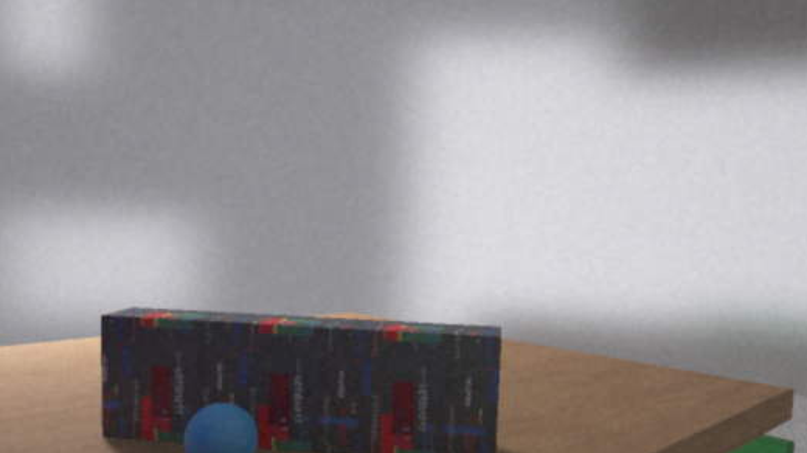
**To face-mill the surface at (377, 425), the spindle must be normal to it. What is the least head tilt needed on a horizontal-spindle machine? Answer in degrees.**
0

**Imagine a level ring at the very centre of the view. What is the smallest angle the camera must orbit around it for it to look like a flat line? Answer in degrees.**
1

